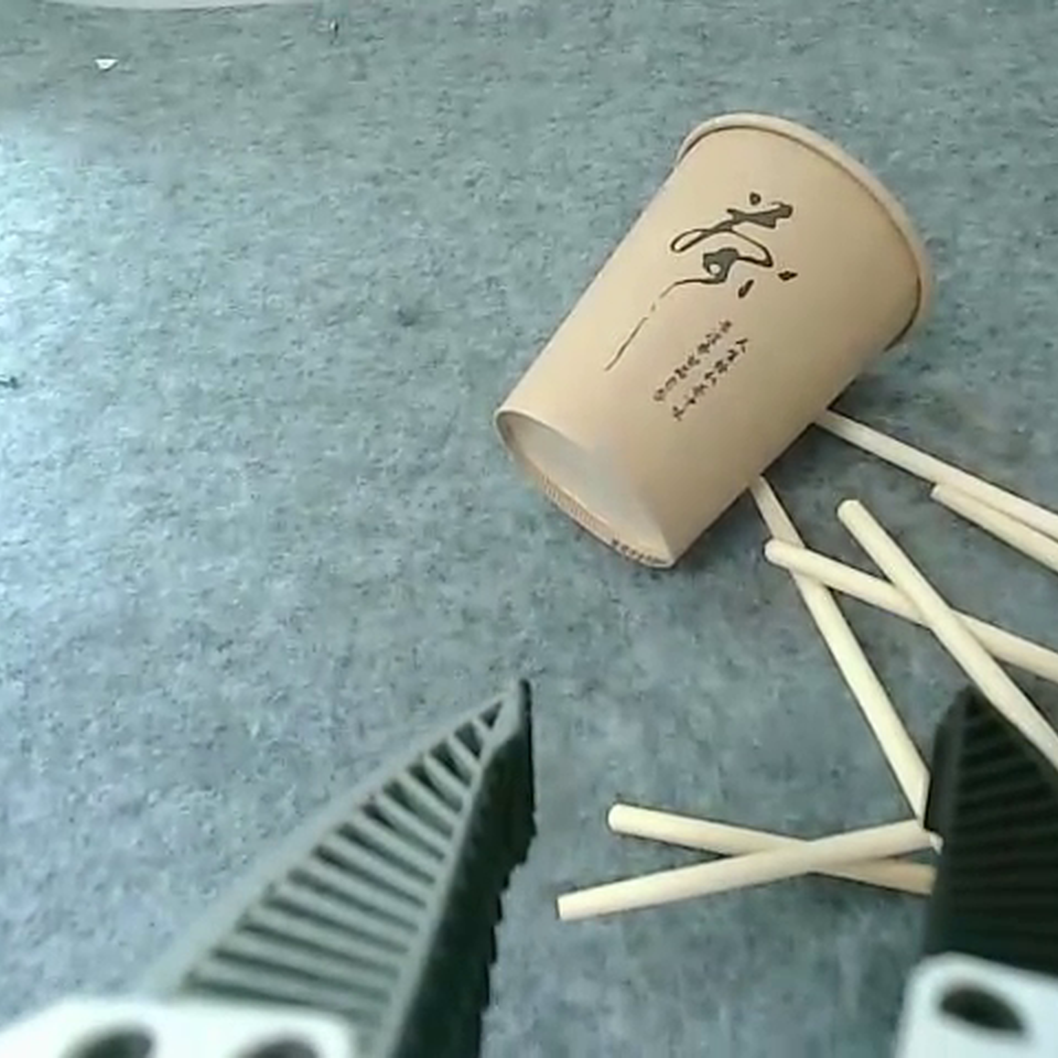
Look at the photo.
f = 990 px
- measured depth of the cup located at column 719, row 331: 19.1 cm
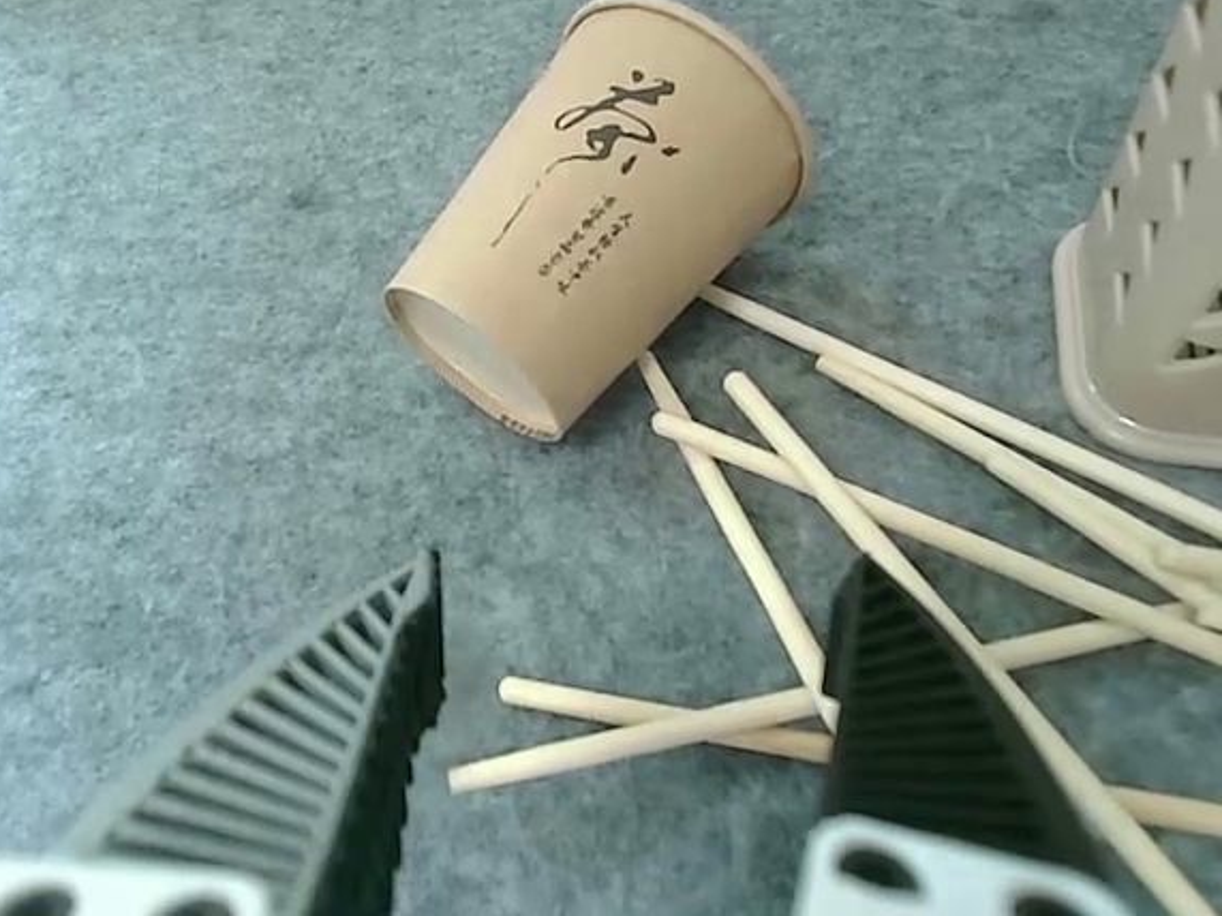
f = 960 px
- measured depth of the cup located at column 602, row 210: 18.9 cm
